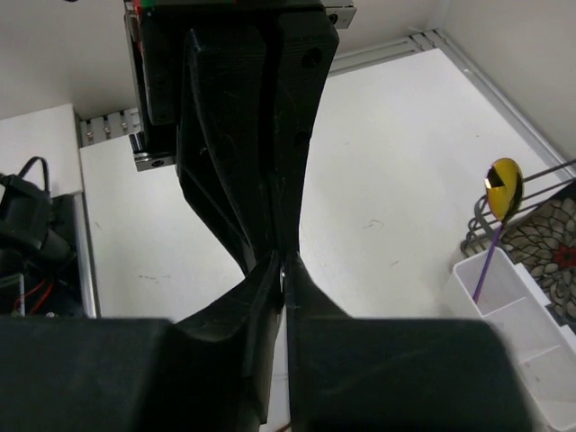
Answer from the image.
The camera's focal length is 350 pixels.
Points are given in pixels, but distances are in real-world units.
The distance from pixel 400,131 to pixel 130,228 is 0.454 m.
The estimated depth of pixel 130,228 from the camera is 0.506 m.
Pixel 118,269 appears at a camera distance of 0.476 m.
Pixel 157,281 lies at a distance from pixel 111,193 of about 0.168 m.
